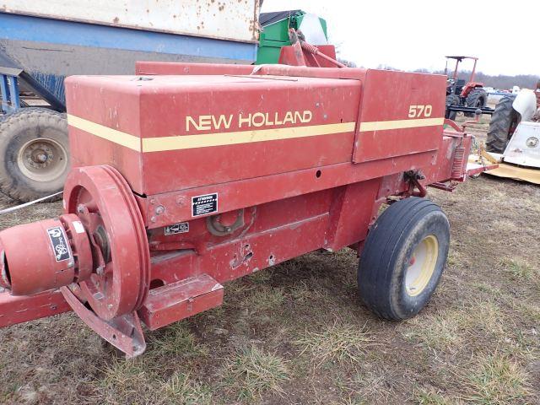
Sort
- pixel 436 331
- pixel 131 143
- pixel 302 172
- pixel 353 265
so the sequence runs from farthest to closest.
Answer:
pixel 353 265 → pixel 436 331 → pixel 302 172 → pixel 131 143

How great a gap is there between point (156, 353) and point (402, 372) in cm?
128

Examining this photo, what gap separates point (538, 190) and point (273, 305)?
4.89m

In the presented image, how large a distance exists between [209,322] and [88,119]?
1338mm

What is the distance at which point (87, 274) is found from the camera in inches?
69.1

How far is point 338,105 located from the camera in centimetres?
210

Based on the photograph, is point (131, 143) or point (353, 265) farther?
point (353, 265)

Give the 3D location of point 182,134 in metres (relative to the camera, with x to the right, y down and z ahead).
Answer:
(-0.32, -0.25, 1.62)

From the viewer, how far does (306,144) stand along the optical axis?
2027 millimetres

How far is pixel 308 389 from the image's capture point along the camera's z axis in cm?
213

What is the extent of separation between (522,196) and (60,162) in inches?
219

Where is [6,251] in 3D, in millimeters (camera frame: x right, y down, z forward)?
(-945, 174, 1564)

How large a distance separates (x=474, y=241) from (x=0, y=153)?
448 cm

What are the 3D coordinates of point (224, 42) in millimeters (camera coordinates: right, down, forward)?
(-575, -1998, 5457)

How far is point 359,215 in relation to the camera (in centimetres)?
264

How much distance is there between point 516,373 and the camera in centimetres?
229

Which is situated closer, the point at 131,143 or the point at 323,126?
the point at 131,143

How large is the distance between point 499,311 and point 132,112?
8.60ft

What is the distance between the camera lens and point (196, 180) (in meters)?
1.70

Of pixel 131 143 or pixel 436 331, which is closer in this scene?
pixel 131 143

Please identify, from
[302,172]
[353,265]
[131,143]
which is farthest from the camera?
[353,265]

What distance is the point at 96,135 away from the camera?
6.14ft

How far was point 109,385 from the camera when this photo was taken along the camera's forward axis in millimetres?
2043
